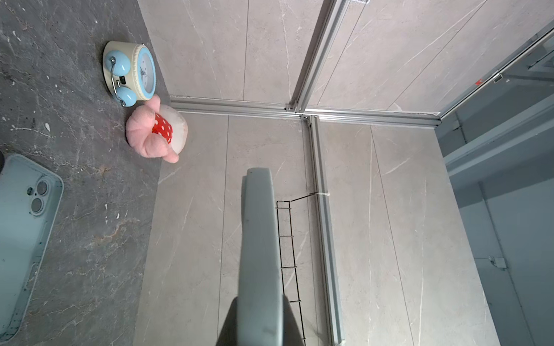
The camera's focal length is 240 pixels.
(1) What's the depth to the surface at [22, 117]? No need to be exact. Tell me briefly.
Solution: Depth: 22 cm.
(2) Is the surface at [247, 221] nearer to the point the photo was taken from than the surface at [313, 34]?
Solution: Yes.
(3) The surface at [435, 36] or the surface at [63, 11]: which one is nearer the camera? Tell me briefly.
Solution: The surface at [63, 11].
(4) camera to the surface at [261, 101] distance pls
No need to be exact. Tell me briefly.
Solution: Looks like 81 cm.
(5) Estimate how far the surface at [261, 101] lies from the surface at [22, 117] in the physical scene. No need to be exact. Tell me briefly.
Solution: Looks like 65 cm.
